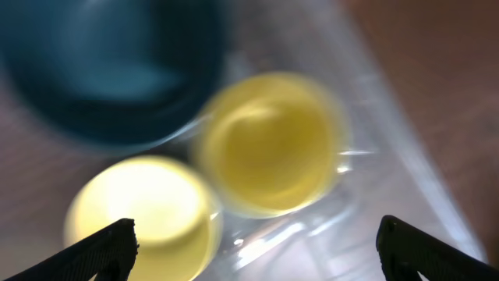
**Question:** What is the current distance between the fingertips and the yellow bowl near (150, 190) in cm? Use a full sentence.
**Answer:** The gap from the gripper tips to the yellow bowl near (150, 190) is around 19.0 cm.

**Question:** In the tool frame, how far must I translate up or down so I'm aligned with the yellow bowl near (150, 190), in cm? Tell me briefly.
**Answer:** Move the gripper 8.5 cm down.

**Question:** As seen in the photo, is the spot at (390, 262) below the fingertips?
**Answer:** Yes.

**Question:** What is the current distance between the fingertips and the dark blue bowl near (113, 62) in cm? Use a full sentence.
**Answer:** The gap from the gripper tips to the dark blue bowl near (113, 62) is around 22.4 cm.

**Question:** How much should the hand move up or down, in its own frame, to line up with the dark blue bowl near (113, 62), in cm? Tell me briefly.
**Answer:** It's 3.4 cm up.

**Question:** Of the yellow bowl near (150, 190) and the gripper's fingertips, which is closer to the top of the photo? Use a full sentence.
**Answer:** The yellow bowl near (150, 190) is nearer the top of the photo than the gripper's fingertips.

